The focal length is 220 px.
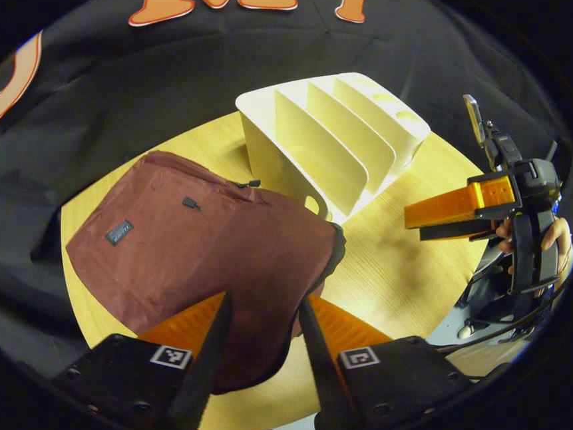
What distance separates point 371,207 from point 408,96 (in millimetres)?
1020

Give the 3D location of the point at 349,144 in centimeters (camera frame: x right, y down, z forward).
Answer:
(12.7, -15.6, 38.9)

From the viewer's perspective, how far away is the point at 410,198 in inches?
17.10

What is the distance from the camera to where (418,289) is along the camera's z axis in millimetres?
329

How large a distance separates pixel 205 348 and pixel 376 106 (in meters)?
0.48

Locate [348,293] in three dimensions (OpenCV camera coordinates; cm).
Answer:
(10.7, 14.9, 32.6)

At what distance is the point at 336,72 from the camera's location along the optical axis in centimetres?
62.1

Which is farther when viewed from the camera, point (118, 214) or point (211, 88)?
point (211, 88)

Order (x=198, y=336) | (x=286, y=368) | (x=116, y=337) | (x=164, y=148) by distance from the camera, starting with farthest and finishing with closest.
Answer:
(x=164, y=148)
(x=286, y=368)
(x=198, y=336)
(x=116, y=337)

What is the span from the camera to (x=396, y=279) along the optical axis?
33.9 centimetres

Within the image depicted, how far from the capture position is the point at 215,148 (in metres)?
0.50

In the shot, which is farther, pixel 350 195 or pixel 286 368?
pixel 350 195

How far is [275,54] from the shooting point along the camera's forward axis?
0.43 meters

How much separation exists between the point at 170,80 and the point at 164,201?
32.6 centimetres

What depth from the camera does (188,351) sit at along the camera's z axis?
0.203ft

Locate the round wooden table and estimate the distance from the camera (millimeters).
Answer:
(400, 276), 343 millimeters

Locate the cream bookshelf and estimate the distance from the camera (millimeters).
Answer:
[328,144], 320 millimeters

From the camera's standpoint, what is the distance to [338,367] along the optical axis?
62 millimetres

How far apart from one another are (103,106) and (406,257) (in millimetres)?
718

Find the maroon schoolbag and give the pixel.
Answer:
(182,249)
